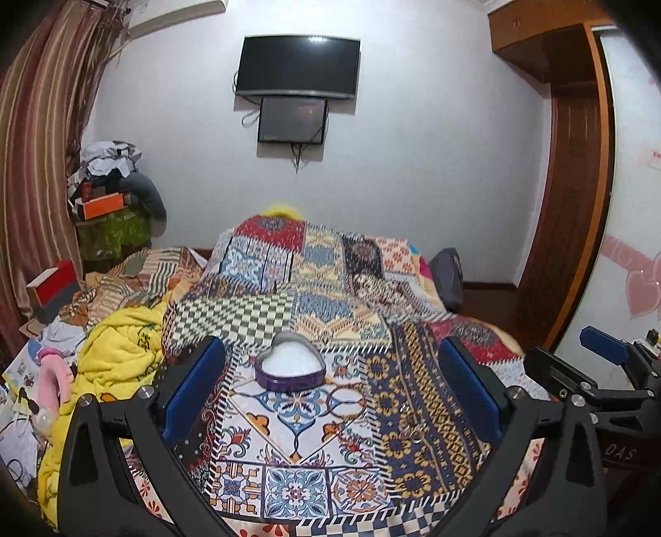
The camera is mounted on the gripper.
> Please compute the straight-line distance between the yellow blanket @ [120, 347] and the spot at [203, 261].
approximately 67.4 centimeters
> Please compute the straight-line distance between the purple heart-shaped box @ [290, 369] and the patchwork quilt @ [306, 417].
approximately 7.8 centimeters
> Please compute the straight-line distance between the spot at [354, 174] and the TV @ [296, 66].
approximately 79.1 centimeters
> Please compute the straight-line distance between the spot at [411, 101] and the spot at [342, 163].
approximately 63.6 centimeters
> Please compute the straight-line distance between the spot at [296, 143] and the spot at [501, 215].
approximately 165.2 centimeters
